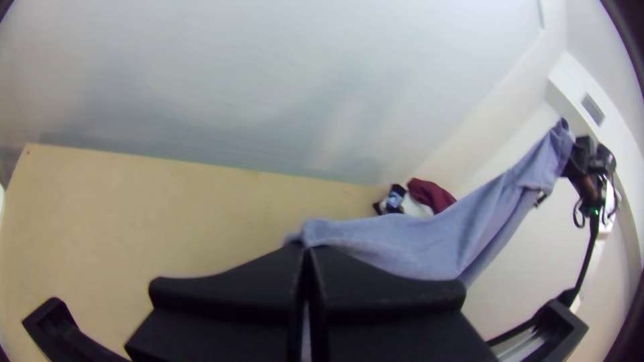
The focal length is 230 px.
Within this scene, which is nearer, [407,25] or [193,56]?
[193,56]

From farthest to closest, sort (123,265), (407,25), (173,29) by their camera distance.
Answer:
(407,25)
(173,29)
(123,265)

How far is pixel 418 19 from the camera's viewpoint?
1.463ft

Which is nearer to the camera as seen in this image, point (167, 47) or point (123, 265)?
point (123, 265)

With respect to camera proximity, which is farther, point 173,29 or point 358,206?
point 358,206

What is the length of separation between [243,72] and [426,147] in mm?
888

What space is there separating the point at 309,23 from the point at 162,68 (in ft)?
1.096

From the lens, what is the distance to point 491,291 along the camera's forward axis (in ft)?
3.333

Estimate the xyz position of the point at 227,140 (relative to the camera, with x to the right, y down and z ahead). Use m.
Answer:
(-0.216, -0.125, 0.609)

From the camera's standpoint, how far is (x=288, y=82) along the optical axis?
531 millimetres

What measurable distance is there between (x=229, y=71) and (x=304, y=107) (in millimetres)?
231

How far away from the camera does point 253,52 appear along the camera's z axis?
17.21 inches

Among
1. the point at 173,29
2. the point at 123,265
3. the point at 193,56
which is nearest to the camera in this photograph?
the point at 123,265

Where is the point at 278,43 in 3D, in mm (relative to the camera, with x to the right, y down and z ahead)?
(-60, -312, 440)

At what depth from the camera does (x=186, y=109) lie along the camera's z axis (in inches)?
19.20

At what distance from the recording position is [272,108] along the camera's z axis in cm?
57.9

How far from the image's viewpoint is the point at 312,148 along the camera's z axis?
75.6cm

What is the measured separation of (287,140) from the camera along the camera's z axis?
68.9 centimetres

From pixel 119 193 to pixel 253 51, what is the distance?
0.399 metres

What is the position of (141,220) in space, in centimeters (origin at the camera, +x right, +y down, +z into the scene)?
(-28.4, 6.0, 32.5)

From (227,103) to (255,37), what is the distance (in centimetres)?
17.8

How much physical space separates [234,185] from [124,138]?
0.341 meters

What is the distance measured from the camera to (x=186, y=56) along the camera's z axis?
38.6 cm
